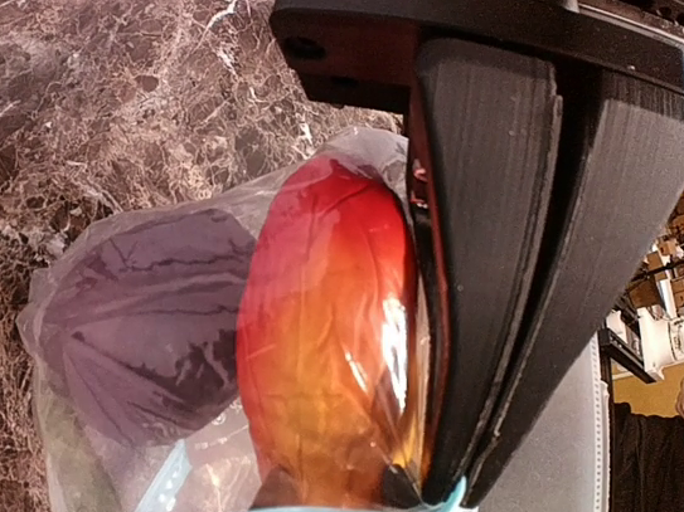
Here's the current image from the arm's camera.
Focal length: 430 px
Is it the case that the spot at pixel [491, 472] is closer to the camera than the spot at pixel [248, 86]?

yep

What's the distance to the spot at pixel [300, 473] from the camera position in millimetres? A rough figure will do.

85

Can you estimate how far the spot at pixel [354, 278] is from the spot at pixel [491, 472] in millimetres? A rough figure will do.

46

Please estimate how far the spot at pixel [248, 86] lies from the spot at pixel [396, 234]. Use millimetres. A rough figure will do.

277

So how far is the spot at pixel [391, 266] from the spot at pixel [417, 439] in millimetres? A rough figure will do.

38

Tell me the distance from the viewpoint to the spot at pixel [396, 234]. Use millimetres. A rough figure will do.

91

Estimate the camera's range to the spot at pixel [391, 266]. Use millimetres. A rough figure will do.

89

